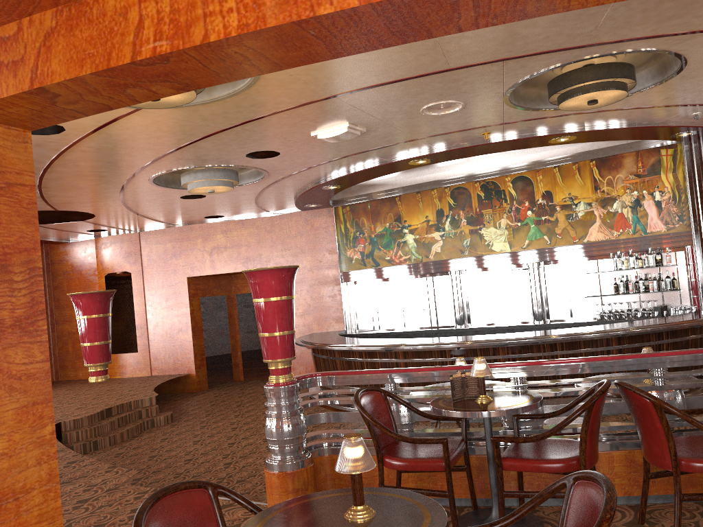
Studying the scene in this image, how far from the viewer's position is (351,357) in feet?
29.7

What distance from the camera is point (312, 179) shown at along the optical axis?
373 inches

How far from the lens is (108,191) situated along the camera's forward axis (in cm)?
890

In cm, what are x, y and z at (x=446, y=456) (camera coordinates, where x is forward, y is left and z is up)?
(330, -52, -100)

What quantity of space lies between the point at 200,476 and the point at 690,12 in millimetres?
6141

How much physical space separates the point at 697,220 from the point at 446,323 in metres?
4.46

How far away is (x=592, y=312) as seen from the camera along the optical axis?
10003 mm

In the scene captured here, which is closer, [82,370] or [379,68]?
[379,68]

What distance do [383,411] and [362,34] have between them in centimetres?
276

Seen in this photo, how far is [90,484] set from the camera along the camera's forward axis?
5.18 metres

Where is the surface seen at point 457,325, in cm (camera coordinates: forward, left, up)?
(1105, -193, -97)

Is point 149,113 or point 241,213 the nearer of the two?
point 149,113

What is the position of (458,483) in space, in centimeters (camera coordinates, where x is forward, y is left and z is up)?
(386, -68, -134)

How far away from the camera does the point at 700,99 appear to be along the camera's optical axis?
273 inches

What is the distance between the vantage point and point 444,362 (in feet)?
26.3

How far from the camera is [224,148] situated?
7.06 m

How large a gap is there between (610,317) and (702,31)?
17.9 ft

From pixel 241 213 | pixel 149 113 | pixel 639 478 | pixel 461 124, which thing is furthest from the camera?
pixel 241 213

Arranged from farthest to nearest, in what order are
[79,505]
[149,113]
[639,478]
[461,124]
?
1. [461,124]
2. [149,113]
3. [79,505]
4. [639,478]

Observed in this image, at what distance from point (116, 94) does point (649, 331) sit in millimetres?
7152

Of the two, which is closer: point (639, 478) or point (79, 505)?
point (639, 478)

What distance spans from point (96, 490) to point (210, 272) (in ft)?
27.0

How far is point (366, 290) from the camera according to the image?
12.3 meters
